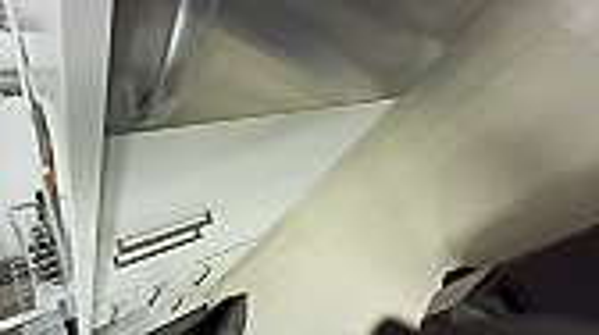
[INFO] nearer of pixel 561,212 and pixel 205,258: pixel 561,212
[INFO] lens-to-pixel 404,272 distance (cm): 110.6
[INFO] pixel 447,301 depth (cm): 71.0
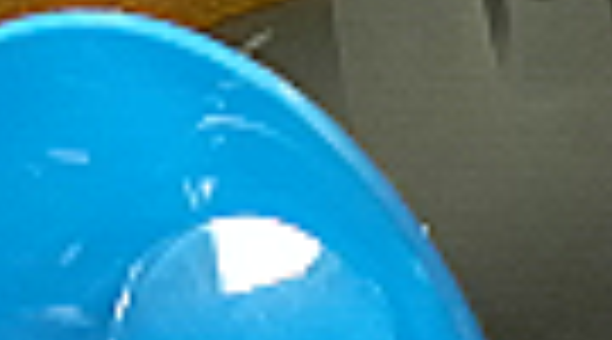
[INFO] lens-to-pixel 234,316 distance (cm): 18.3
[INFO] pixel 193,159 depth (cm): 17.0
